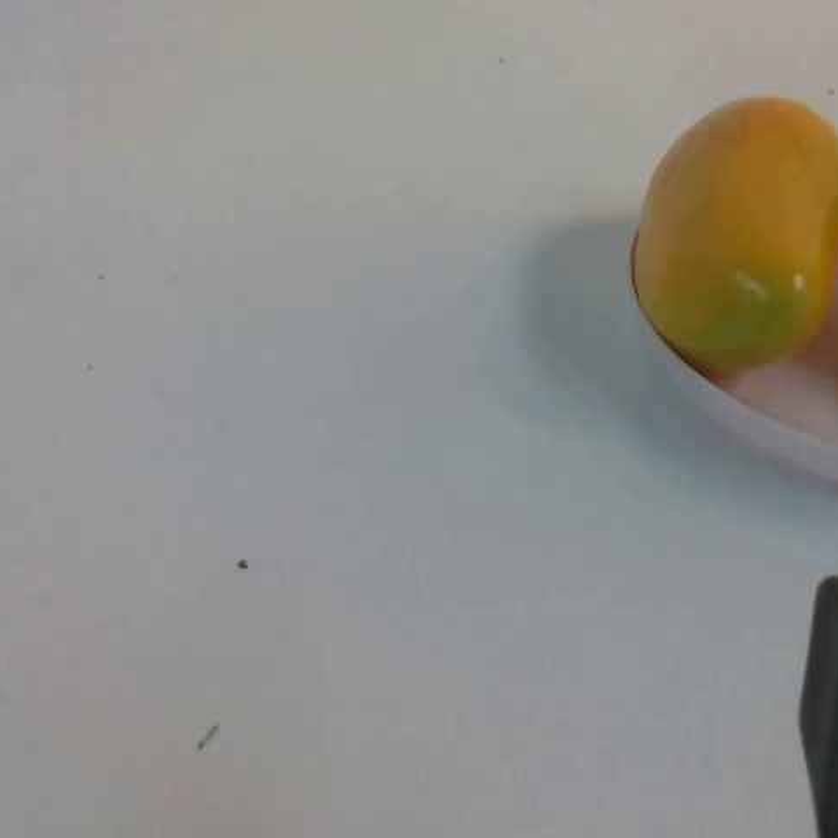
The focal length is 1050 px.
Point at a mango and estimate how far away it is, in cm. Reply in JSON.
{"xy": [749, 196], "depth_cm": 29.2}
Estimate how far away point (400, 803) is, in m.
0.232
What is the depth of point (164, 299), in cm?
37.8
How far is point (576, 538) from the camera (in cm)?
28.6
